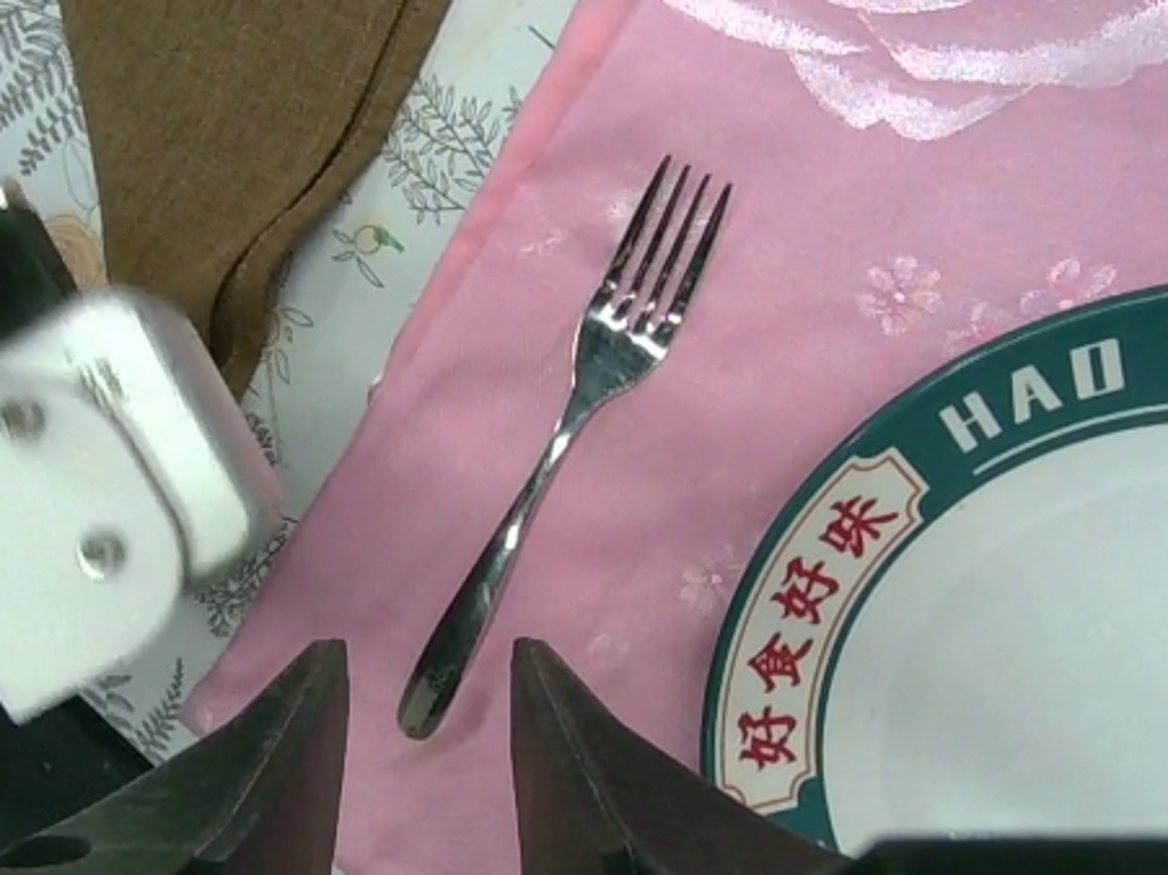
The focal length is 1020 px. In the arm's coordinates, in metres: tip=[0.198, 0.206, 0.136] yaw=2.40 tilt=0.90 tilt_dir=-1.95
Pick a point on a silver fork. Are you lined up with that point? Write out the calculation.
Silver fork: at (628, 332)
Where the gripper would land, going straight down: (625, 587)
Error right in the image ≈ 0.001 m
Error up in the image ≈ 0.063 m
Image right, in the arm's axes = (cos(yaw), sin(yaw)) = (cos(2.40), sin(2.40)) = (-0.737, 0.675)
Image up, in the arm's axes = (-sin(yaw), cos(yaw)) = (-0.675, -0.737)
Move = error right × image right + error up × image up = 0.001 × (-0.737, 0.675) + 0.063 × (-0.675, -0.737) = (-0.043, -0.046) m
New position = tip + move = (0.198, 0.206) + (-0.043, -0.046) = (0.155, 0.160) m
Distance to move = √((-0.043)² + (-0.046)²) = 0.063 m
Lined up (within 0.02 m)? 0.063 ≥ 0.02, so no
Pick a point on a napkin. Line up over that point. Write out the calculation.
Napkin: at (980, 117)
Where the gripper would land, going straight down: (625, 587)
Error right in the image ≈ 0.077 m
Error up in the image ≈ 0.105 m
Image right, in the arm's axes = (cos(yaw), sin(yaw)) = (cos(2.40), sin(2.40)) = (-0.737, 0.675)
Image up, in the arm's axes = (-sin(yaw), cos(yaw)) = (-0.675, -0.737)
Move = error right × image right + error up × image up = 0.077 × (-0.737, 0.675) + 0.105 × (-0.675, -0.737) = (-0.128, -0.025) m
New position = tip + move = (0.198, 0.206) + (-0.128, -0.025) = (0.070, 0.181) m
Distance to move = √((-0.128)² + (-0.025)²) = 0.130 m
Lined up to begin with (within 0.02 m)? 0.130 ≥ 0.02, so no
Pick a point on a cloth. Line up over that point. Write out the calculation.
Cloth: at (247, 34)
Where the gripper would land, going straight down: (625, 587)
Error right in the image ≈ -0.111 m
Error up in the image ≈ 0.156 m
Image right, in the arm's axes = (cos(yaw), sin(yaw)) = (cos(2.40), sin(2.40)) = (-0.737, 0.675)
Image up, in the arm's axes = (-sin(yaw), cos(yaw)) = (-0.675, -0.737)
Move = error right × image right + error up × image up = -0.111 × (-0.737, 0.675) + 0.156 × (-0.675, -0.737) = (-0.023, -0.190) m
New position = tip + move = (0.198, 0.206) + (-0.023, -0.190) = (0.175, 0.016) m
Distance to move = √((-0.023)² + (-0.190)²) = 0.191 m
Lined up to begin with (within 0.02 m)? 0.191 ≥ 0.02, so no
